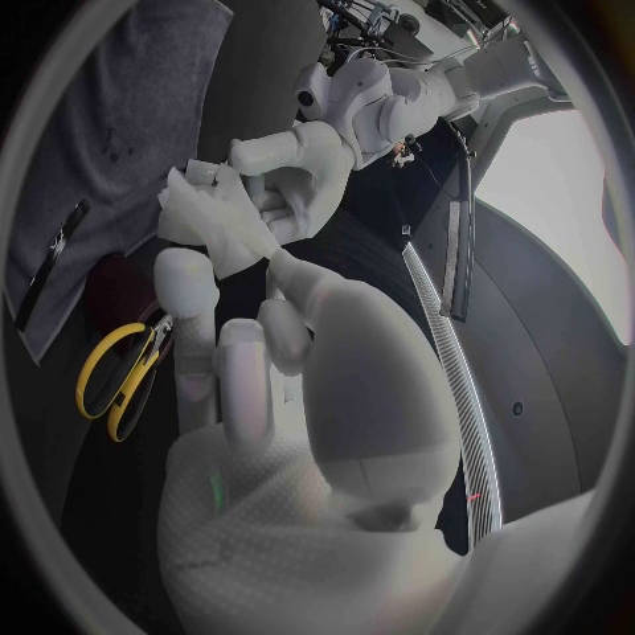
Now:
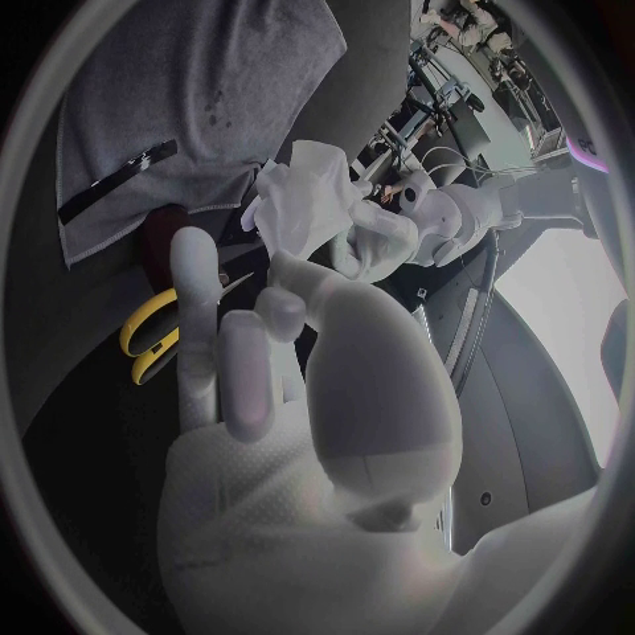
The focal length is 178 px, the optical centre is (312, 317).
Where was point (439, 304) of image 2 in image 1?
[425, 233]
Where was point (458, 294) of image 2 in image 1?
[441, 216]
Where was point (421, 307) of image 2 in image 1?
[409, 244]
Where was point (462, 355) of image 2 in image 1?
[458, 273]
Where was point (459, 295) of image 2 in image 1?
[443, 216]
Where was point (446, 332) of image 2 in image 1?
[438, 257]
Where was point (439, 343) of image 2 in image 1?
[434, 270]
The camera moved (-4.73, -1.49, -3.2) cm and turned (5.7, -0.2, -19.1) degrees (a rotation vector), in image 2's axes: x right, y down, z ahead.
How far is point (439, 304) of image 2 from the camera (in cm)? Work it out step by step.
Match in image 1: (425, 233)
Lens distortion: too large to triangulate
Depth by eye ≈ 189.4 cm
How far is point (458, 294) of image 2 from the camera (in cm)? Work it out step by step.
Match in image 1: (441, 216)
Lens distortion: too large to triangulate
Depth by eye ≈ 171.0 cm
